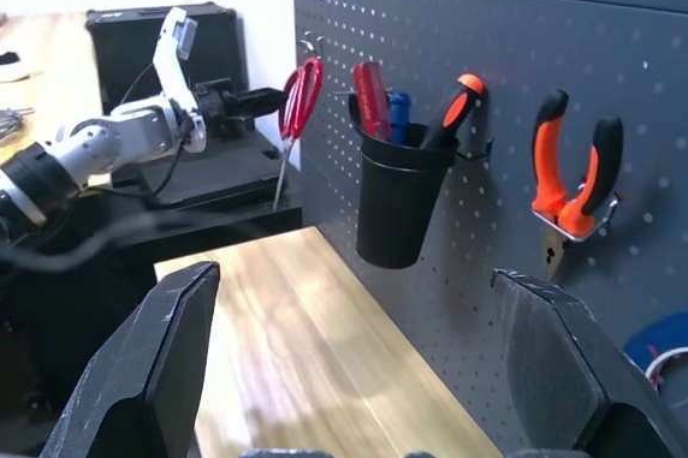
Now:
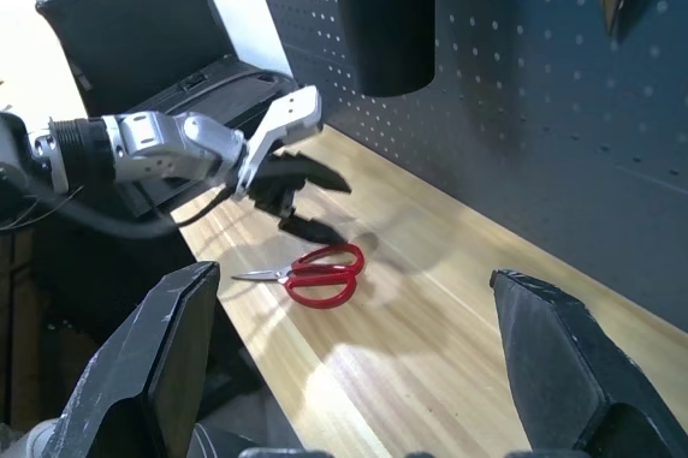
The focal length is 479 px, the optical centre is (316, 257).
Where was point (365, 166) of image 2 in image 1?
[339, 281]
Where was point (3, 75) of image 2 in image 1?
[34, 70]
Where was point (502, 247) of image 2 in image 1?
[433, 397]
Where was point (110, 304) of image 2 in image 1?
[60, 321]
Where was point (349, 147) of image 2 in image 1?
[331, 258]
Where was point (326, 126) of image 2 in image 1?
[315, 230]
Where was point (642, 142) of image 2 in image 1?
hidden
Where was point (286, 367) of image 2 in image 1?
[224, 452]
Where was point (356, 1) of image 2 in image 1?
[376, 197]
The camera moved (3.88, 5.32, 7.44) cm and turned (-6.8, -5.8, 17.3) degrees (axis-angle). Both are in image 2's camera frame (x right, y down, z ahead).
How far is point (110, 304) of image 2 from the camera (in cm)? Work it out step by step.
Match in image 1: (60, 321)
Lens distortion: small
Without the rotation = (60, 321) rotated by (6.8, 5.8, -17.3) degrees = (142, 325)
Disparity in x = 142 - 110 = 32 px
Pixels from centre = 142 - 316 = -174 px
Depth = (focal length * move right - pixels from centre * move ahead) / disparity = (479 * 3.88 - (-174) * 7.44) / 32 = (1858.52 - (-1294.56)) / 32 = 3153.08 / 32 = 98.5 cm
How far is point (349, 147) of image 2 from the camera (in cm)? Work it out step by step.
Match in image 1: (331, 258)
Lens distortion: small
Without the rotation = (331, 258) rotated by (6.8, 5.8, -17.3) degrees = (370, 190)
Disparity in y = 190 - 147 = 43 px
Pixels from centre = 190 - 257 = -67 px
Depth = (focal length * move down - pixels from centre * move ahead) / disparity = (479 * 5.32 - (-67) * 7.44) / 43 = (2548.28 - (-498.48)) / 43 = 3046.76 / 43 = 70.9 cm
